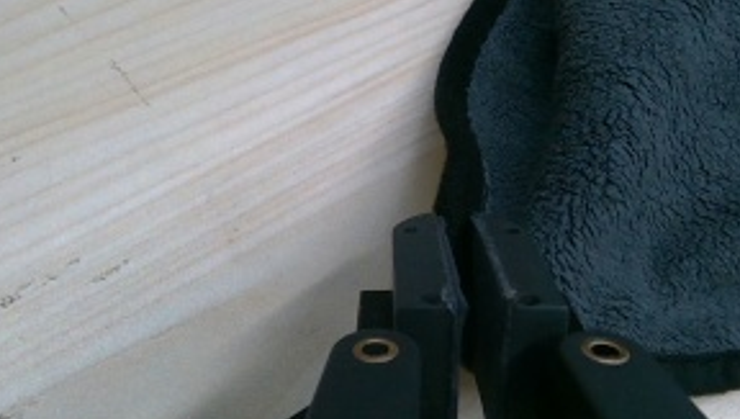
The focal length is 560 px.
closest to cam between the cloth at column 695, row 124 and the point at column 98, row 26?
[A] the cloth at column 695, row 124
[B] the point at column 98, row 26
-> A
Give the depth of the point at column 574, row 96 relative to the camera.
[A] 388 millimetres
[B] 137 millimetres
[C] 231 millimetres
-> B
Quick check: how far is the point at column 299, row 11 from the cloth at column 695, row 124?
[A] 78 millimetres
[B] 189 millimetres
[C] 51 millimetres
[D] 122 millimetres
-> D
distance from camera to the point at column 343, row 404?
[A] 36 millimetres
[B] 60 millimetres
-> B
